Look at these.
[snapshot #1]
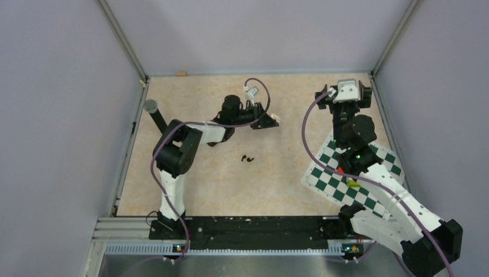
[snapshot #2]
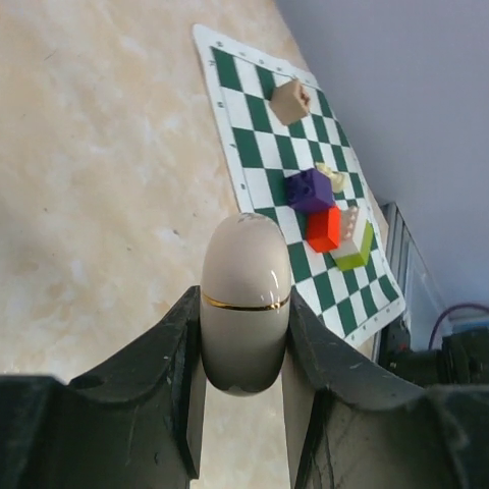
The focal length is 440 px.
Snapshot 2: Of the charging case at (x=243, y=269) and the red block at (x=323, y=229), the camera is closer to the charging case.
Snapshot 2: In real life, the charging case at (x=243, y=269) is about two inches long.
